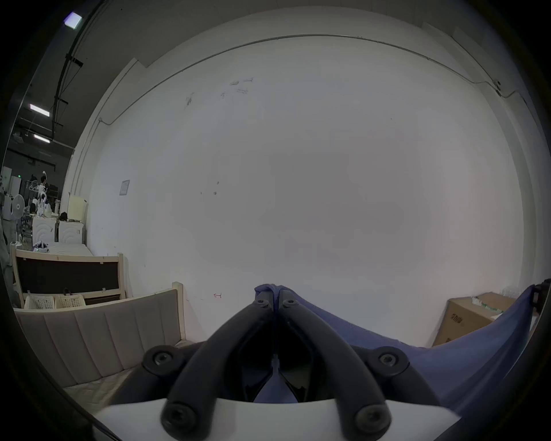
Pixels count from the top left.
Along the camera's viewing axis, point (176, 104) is 115.4 cm out.
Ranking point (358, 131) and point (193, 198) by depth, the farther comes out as point (193, 198).
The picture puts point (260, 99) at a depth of 86.1 cm.
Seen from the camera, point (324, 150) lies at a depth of 71.4 cm.
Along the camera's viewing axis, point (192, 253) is 85.2 cm out.
